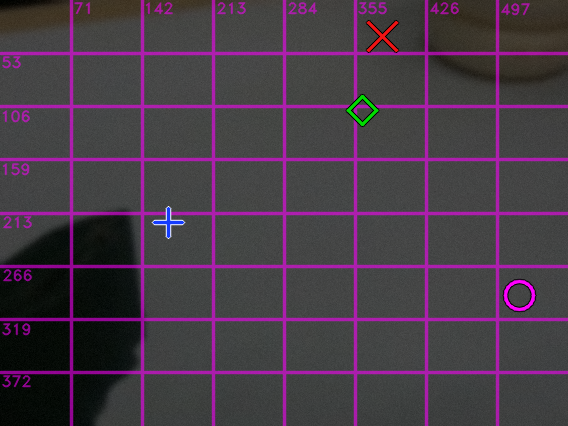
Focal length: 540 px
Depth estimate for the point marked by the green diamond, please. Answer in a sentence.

The distance from the camera to the point marked by the green diamond is 29.0 centimetres.

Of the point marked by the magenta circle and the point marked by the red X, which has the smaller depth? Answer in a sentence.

Out of the point marked by the magenta circle and the point marked by the red X, closest to the camera is the point marked by the magenta circle.

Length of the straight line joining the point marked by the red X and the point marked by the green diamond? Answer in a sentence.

The point marked by the green diamond lies at a distance from the point marked by the red X of about 9.4 centimetres.

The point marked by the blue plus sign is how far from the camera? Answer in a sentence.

The distance from the camera to the point marked by the blue plus sign is 23.5 centimetres.

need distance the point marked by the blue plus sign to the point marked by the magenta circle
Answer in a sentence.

distance from the point marked by the blue plus sign to the point marked by the magenta circle is roughly 14.5 centimetres

